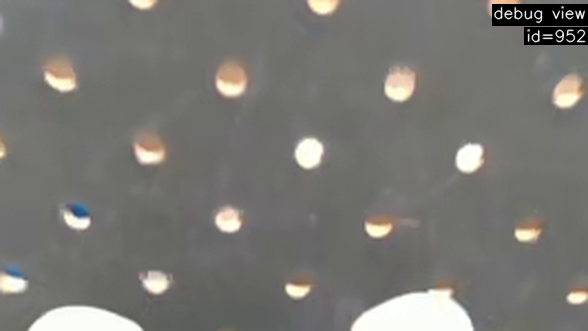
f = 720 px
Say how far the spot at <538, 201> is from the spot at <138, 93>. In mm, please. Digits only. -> 52
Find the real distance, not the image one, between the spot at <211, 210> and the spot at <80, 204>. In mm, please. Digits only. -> 17
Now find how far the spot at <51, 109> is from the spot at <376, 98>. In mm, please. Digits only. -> 39
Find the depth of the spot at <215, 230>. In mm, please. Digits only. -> 92
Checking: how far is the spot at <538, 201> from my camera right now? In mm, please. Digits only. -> 93
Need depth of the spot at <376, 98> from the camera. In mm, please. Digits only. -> 87
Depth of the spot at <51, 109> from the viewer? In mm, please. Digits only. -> 85
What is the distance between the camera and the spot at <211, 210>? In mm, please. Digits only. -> 91
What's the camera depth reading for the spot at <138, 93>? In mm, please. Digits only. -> 85
